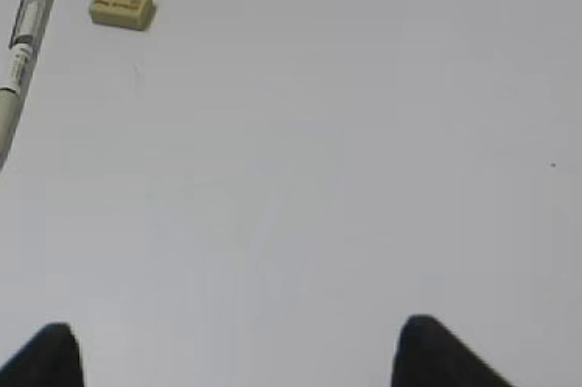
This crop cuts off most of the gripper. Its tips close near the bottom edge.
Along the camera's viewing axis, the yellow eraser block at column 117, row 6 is forty-three centimetres out.
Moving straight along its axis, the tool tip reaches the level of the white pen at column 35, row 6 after thirty-six centimetres.
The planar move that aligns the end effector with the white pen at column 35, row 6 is eleven centimetres left and zero centimetres up.
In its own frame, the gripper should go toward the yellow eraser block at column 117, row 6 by six centimetres left and zero centimetres up.
